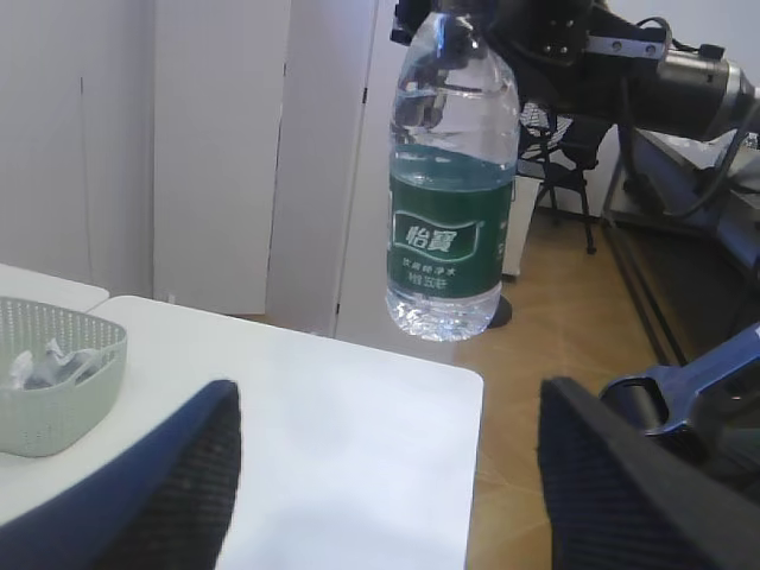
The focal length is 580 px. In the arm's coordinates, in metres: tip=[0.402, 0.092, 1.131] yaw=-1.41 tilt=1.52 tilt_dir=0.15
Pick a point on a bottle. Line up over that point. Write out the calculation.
Bottle: pixel (455, 124)
Going straight down, the gripper lands: below the picture
Gap right in the picture ≈ 0.024 m
Gap up in the picture ≈ 0.155 m
Picture right, in the arm's axes = (cos(yaw), sin(yaw)) = (cos(-1.41), sin(-1.41)) = (0.160, -0.987)
Picture up, in the arm's axes = (-sin(yaw), cos(yaw)) = (0.987, 0.160)
Move = gap right * picture right + gap up * picture up = 0.024 * (0.160, -0.987) + 0.155 * (0.987, 0.160) = (0.157, 0.001) m
Goal = tip + move = (0.402, 0.092) + (0.157, 0.001) = (0.559, 0.093) m
Length of the move = sqrt(0.157^2 + 0.001^2) = 0.157 m
Already lined up (within 0.02 m)? 0.157 >= 0.02, so no
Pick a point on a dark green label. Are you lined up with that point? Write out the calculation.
Dark green label: pixel (447, 234)
Going straight down, the gripper lands: below the picture
Gap right in the picture ≈ 0.030 m
Gap up in the picture ≈ 0.154 m
Picture right, in the arm's axes = (cos(yaw), sin(yaw)) = (cos(-1.41), sin(-1.41)) = (0.160, -0.987)
Picture up, in the arm's axes = (-sin(yaw), cos(yaw)) = (0.987, 0.160)
Move = gap right * picture right + gap up * picture up = 0.030 * (0.160, -0.987) + 0.154 * (0.987, 0.160) = (0.157, -0.005) m
Goal = tip + move = (0.402, 0.092) + (0.157, -0.005) = (0.559, 0.087) m
Length of the move = sqrt(0.157^2 + (-0.005)^2) = 0.157 m
Lined up (within 0.02 m)? 0.157 >= 0.02, so no
